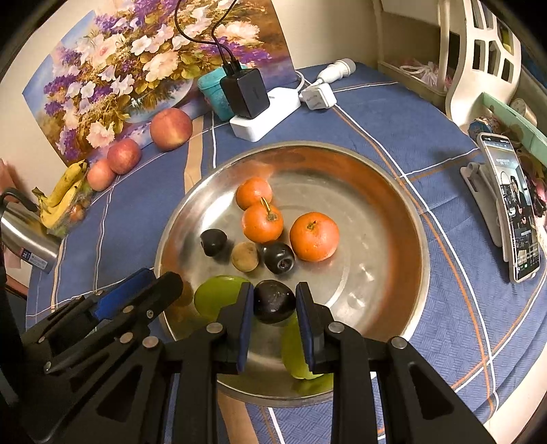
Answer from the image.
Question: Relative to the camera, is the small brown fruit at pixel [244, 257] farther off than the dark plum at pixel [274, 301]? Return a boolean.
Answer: true

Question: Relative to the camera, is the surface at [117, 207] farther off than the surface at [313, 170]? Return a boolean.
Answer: true

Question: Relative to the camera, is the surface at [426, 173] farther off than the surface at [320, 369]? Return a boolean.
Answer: true

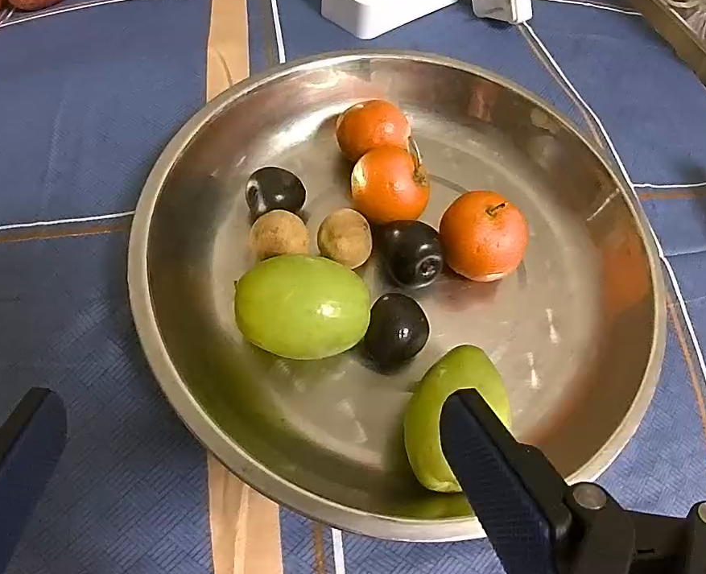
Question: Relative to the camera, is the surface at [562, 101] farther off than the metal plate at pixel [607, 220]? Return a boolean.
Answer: true

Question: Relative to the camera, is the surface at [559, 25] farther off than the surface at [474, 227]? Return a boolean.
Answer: true

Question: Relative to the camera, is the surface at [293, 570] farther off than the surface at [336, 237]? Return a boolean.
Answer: false

